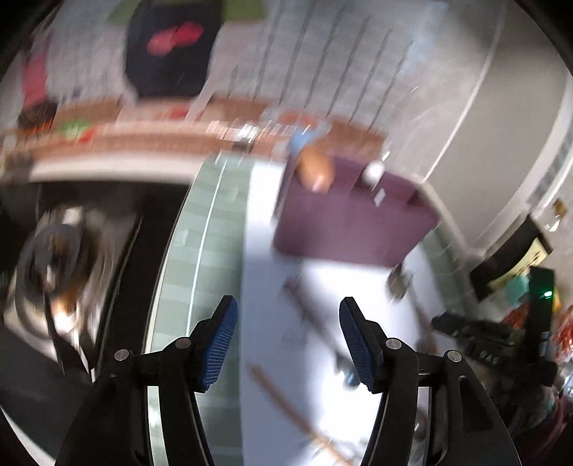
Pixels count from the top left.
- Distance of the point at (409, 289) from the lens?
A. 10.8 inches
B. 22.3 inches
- A
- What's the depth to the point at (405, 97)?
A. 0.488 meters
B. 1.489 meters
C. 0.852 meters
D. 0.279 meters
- D
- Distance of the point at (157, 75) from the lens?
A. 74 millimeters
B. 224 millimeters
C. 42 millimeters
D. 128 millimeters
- B
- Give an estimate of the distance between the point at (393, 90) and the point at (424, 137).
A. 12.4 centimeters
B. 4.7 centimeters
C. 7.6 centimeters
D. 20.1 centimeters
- A
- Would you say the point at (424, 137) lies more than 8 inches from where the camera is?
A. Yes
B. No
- A
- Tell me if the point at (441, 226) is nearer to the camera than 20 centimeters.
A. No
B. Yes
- A
